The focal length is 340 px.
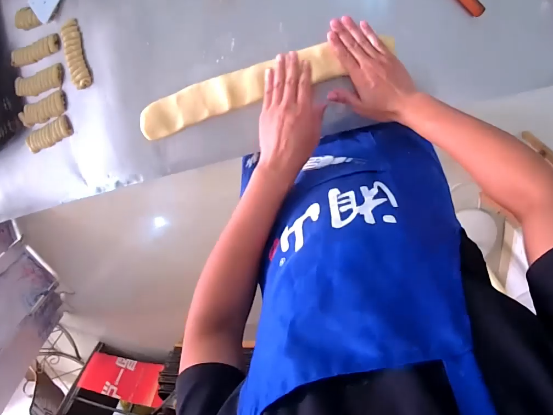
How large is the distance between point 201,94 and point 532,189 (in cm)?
54.1

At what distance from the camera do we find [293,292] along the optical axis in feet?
1.120

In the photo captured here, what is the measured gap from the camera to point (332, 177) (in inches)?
18.88

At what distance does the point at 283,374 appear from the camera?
245 millimetres

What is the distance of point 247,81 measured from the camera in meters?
0.556

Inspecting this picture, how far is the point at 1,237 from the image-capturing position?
1732 mm

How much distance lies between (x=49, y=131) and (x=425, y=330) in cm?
80.9

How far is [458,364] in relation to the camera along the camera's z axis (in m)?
0.191

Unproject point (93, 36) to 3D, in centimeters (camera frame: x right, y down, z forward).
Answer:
(-39.6, -33.9, 56.9)

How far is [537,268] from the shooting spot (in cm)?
23.8

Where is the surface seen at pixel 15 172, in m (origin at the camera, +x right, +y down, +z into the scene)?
(-0.720, -0.066, 0.725)

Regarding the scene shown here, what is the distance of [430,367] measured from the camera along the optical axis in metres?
0.198

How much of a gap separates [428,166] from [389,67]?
167 mm

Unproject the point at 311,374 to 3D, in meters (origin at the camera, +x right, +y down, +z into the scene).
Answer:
(0.023, 0.123, 0.227)

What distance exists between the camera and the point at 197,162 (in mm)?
672

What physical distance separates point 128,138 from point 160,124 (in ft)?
0.331

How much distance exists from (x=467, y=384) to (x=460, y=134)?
339 millimetres
